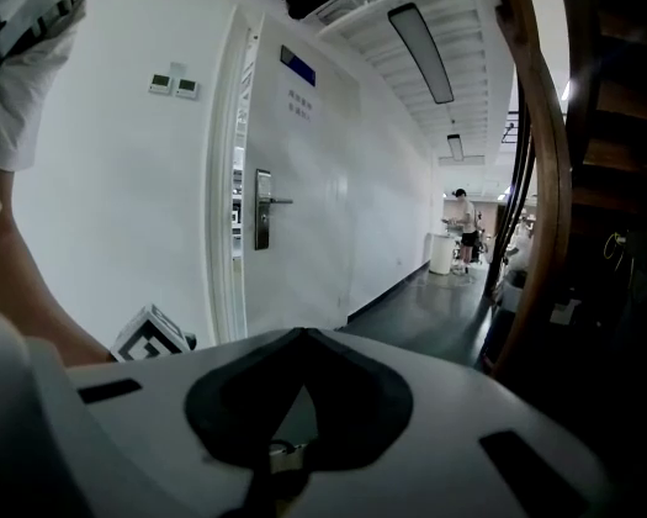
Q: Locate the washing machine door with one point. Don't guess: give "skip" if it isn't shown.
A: skip
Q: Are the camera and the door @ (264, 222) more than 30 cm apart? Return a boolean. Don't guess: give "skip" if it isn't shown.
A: True
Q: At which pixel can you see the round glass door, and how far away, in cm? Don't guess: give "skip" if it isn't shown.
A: skip
